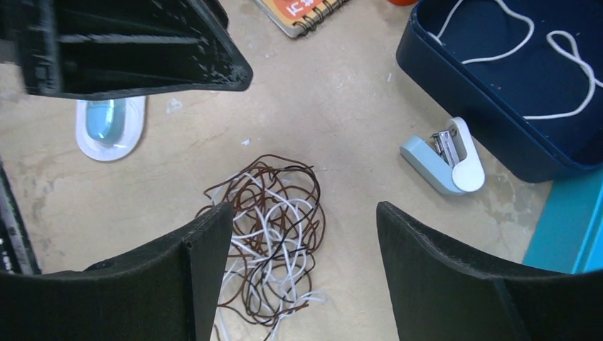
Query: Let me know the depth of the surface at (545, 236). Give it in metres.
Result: Around 0.251m.
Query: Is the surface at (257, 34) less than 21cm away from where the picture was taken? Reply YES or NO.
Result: NO
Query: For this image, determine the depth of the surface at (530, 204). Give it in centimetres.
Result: Estimated at 26.9cm.
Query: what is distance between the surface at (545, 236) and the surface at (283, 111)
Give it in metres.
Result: Best guess: 0.250m.
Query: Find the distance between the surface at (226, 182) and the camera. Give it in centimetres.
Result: About 28.9cm.
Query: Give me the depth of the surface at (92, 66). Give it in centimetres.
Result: 11.5cm or so.
